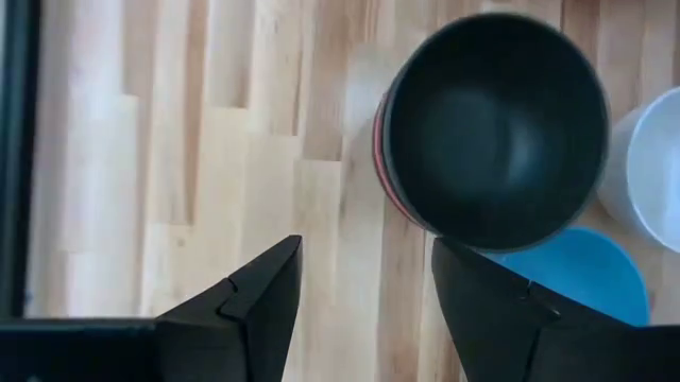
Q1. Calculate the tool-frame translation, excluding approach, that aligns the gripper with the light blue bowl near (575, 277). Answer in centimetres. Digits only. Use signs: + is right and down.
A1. [22.0, 13.8]

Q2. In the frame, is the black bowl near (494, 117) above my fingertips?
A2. yes

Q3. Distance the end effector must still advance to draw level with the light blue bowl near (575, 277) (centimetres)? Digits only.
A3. 19.4

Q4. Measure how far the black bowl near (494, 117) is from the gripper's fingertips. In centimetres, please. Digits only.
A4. 22.0

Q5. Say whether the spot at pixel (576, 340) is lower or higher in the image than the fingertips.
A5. lower

